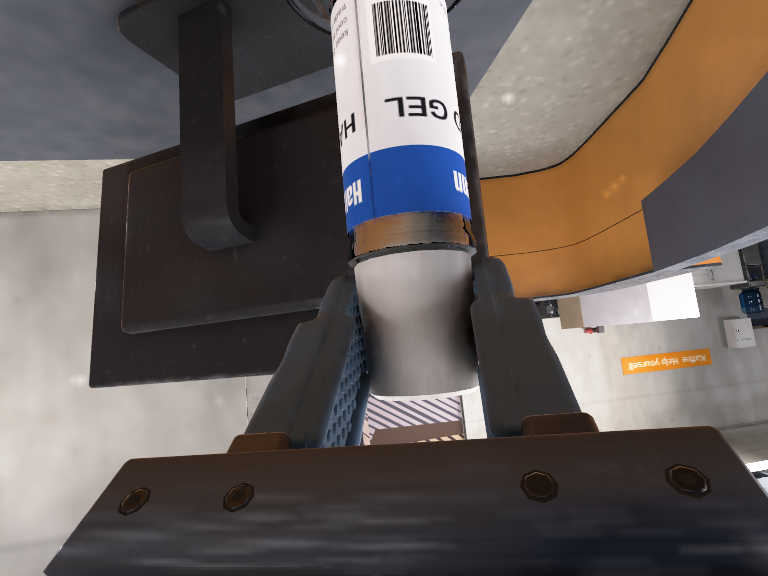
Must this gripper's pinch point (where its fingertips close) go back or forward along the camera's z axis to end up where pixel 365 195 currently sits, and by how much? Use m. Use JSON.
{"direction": "back", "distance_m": 0.022}

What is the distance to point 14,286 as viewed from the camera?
10.625ft

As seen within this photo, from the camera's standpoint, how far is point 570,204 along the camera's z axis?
3297mm

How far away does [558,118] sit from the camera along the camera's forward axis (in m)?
2.669

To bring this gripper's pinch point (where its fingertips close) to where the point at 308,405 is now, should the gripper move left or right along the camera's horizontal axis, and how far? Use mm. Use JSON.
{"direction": "left", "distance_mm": 30}

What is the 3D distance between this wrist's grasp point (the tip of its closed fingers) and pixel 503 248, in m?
3.469

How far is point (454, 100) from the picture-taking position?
14.1 cm

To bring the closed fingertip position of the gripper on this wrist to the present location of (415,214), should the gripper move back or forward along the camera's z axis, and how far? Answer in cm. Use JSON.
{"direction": "back", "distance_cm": 2.8}

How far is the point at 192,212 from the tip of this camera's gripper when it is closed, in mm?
367

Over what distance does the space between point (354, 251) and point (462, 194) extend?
39 mm

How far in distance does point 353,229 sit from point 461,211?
0.114 ft

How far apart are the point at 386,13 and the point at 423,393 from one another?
0.118 metres

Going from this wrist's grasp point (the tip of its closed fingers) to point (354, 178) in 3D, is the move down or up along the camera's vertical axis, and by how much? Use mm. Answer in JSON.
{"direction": "up", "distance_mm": 40}

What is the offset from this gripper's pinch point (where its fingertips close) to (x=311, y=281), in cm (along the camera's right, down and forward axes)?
(-8.8, -1.1, 28.3)

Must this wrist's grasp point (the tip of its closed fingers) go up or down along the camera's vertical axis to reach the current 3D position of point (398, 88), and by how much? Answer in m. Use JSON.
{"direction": "up", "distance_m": 0.066}

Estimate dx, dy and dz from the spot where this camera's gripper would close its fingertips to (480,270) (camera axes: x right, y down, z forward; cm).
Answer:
(1.8, -1.0, -1.9)

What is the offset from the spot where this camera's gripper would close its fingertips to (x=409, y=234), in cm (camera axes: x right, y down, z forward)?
(-0.5, -2.0, -2.9)

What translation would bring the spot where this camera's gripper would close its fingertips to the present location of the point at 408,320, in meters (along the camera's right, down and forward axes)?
(-0.006, 0.005, -0.029)

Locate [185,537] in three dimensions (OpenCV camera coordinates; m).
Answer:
(-0.028, 0.035, 0.059)

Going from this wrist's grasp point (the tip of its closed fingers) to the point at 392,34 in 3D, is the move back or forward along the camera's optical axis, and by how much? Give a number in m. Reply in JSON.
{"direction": "back", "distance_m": 0.021}
